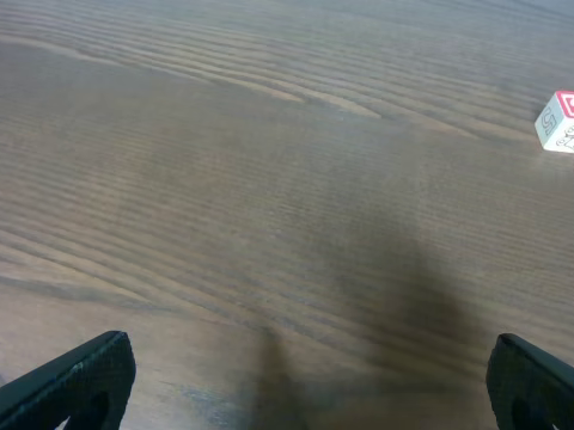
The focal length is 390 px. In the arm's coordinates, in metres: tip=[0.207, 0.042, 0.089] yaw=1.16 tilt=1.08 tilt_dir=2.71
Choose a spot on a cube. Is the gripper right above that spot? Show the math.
Cube: pixel (572, 123)
Spot straight below the gripper: (295, 417)
Error right in the picture ~ 0.183 m
Error up in the picture ~ 0.176 m
Picture right, in the arm's axes = (cos(yaw), sin(yaw)) = (cos(1.16), sin(1.16)) = (0.399, 0.917)
Picture up, in the arm's axes = (-sin(yaw), cos(yaw)) = (-0.917, 0.399)
Move = error right * picture right + error up * picture up = 0.183 * (0.399, 0.917) + 0.176 * (-0.917, 0.399) = (-0.088, 0.238) m
New position = tip + move = (0.207, 0.042) + (-0.088, 0.238) = (0.119, 0.280) m
Distance to move = sqrt((-0.088)**2 + 0.238**2) = 0.254 m
Lined up (within 0.02 m)? 0.254 >= 0.02, so no
